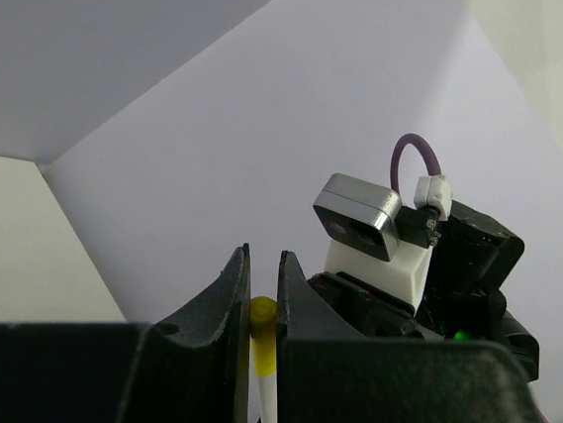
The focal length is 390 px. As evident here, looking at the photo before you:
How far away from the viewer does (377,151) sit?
0.746 metres

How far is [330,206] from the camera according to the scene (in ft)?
0.660

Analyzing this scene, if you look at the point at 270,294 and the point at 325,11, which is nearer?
the point at 270,294

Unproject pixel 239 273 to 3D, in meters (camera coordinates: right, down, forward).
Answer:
(-0.012, 0.018, 0.114)

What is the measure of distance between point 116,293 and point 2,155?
0.341 m

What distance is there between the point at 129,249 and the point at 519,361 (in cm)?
73.2

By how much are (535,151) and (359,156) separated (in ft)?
1.060

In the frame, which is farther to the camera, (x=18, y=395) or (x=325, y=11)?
(x=325, y=11)

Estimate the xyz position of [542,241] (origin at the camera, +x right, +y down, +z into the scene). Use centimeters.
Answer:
(48.3, 5.5, 70.4)

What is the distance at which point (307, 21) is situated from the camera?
76.8 centimetres

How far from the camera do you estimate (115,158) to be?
2.697 feet

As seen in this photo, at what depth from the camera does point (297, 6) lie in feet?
2.530

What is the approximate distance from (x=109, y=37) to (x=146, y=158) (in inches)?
10.13

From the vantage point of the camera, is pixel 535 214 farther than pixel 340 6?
No

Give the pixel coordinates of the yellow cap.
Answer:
[262, 314]

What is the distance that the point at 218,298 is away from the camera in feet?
0.312

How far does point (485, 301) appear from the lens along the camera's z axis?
0.267m

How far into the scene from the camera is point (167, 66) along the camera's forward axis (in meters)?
0.779
